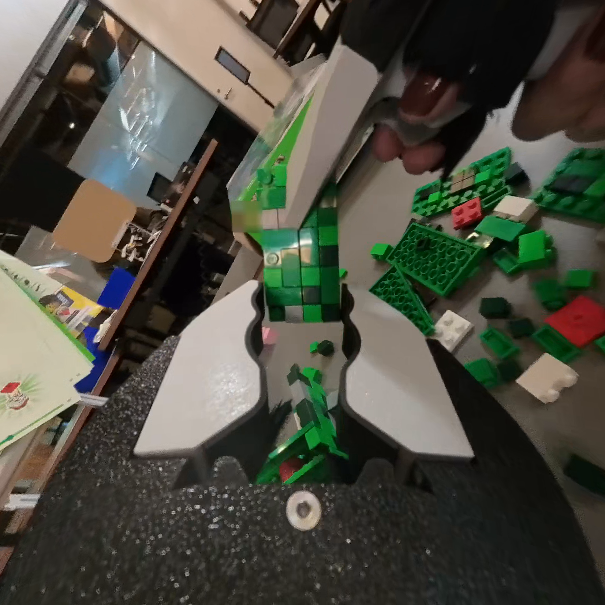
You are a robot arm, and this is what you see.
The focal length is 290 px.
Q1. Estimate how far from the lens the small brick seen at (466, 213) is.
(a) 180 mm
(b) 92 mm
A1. a

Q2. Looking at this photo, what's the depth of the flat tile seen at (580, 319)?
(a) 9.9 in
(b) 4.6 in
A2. b

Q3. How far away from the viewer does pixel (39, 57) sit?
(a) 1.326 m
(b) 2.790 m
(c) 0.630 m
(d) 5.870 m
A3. b

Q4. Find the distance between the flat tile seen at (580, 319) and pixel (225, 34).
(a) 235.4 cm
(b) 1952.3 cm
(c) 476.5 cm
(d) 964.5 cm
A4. c

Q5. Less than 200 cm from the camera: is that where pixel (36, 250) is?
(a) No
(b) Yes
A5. a

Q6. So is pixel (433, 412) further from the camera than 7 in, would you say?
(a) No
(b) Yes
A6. a

